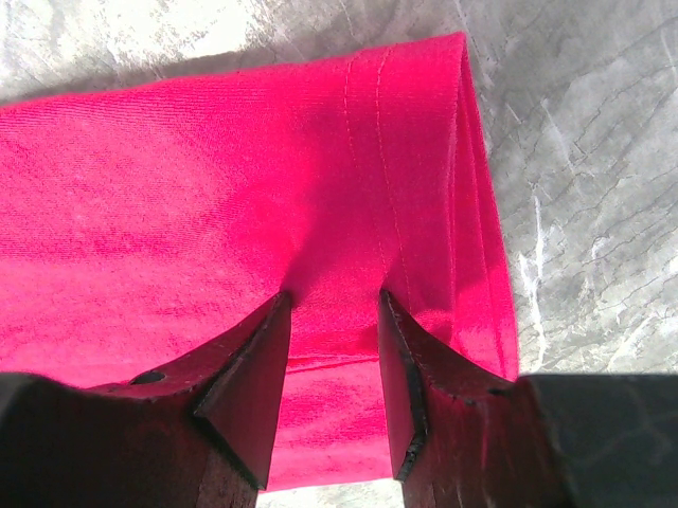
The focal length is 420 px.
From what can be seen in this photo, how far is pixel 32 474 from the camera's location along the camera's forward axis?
0.035 metres

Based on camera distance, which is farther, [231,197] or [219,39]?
[231,197]

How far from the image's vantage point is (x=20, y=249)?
144 millimetres

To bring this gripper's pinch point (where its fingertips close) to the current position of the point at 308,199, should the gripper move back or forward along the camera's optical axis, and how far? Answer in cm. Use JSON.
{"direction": "back", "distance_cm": 2.5}

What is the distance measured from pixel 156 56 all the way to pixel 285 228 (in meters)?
0.058

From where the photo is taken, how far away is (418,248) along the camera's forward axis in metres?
0.132

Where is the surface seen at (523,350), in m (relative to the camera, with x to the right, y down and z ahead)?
(0.069, 0.039, 0.163)

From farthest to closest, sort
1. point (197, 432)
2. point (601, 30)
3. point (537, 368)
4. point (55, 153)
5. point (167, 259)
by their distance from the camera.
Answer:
point (537, 368) > point (167, 259) > point (55, 153) > point (601, 30) > point (197, 432)

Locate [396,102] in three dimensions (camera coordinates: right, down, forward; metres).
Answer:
(0.011, -0.033, 0.092)

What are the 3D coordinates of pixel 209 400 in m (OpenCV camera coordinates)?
(-0.022, 0.024, 0.067)

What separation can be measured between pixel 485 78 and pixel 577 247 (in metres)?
0.064

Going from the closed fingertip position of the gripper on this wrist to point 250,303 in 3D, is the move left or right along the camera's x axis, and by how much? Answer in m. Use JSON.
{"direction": "left", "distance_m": 0.031}

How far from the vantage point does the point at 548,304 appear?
0.483 feet

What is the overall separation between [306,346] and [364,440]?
0.215ft

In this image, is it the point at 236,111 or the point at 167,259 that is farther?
the point at 167,259

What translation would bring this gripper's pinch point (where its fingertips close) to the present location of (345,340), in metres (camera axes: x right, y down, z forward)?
(0.005, 0.016, 0.014)

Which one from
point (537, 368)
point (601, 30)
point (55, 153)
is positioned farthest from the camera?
point (537, 368)

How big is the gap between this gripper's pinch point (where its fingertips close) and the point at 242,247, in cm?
3.7

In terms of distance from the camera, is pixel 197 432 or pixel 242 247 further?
pixel 242 247

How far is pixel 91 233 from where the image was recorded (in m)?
0.139

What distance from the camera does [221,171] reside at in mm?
119

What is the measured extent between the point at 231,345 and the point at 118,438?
0.049m

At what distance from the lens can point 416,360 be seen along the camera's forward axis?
8.6 cm

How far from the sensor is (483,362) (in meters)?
0.165

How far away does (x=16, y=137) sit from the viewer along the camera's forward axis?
0.113 m

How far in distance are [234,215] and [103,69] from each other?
51 mm

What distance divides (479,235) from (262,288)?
0.254 feet
